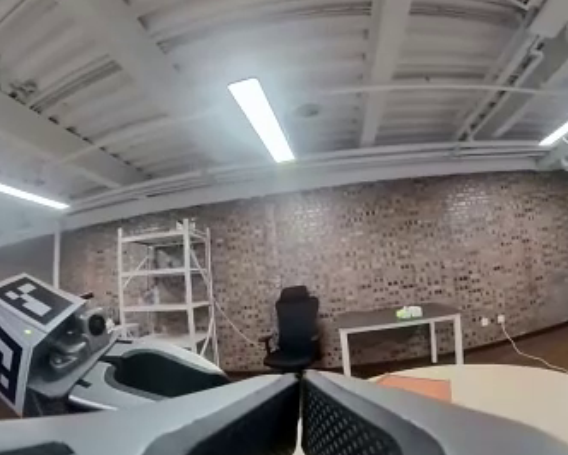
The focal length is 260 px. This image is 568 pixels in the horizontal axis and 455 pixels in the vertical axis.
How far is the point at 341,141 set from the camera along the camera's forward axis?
3302 mm

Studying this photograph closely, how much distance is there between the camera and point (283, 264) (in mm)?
3180

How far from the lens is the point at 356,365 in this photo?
288.2cm

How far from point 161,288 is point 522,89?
4.604 meters

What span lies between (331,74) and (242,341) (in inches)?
122.76

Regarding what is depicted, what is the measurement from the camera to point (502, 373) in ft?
2.359

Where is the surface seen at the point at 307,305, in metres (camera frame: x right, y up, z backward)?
(0.243, -0.840, -2.707)

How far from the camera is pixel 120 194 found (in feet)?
10.989

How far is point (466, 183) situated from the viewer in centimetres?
299.5

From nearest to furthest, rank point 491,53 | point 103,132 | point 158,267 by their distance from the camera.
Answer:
1. point 491,53
2. point 103,132
3. point 158,267

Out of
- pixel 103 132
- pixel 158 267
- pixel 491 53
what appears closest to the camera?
pixel 491 53

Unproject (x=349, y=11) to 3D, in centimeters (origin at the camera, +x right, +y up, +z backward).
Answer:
(43.4, 152.8, -148.4)

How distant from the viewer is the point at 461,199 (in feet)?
9.749

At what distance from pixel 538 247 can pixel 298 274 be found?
11.197 feet

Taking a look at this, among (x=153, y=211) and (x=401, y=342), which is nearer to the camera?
(x=401, y=342)

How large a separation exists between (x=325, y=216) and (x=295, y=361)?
1743 millimetres

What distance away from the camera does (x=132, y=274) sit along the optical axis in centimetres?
285.0

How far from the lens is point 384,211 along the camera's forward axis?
3.104 meters

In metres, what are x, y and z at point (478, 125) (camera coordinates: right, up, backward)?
(2.245, 1.217, -2.455)

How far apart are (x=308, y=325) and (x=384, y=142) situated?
8.605 feet

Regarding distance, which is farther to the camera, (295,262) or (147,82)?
(295,262)

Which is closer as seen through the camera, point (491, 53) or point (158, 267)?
point (491, 53)

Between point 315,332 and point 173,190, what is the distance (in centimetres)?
266.2
